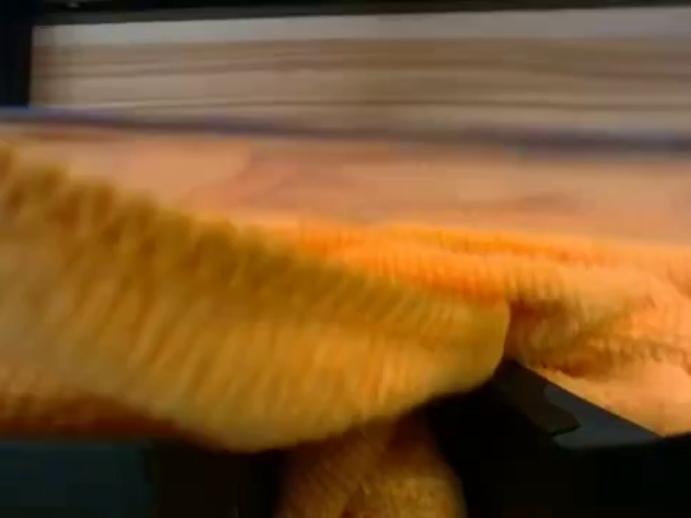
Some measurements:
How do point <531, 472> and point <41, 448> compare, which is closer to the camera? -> point <41, 448>
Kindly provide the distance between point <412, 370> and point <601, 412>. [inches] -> 1.0
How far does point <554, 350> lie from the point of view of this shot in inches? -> 3.2
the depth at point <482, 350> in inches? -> 2.9
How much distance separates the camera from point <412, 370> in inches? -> 2.6
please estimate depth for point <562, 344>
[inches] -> 3.2
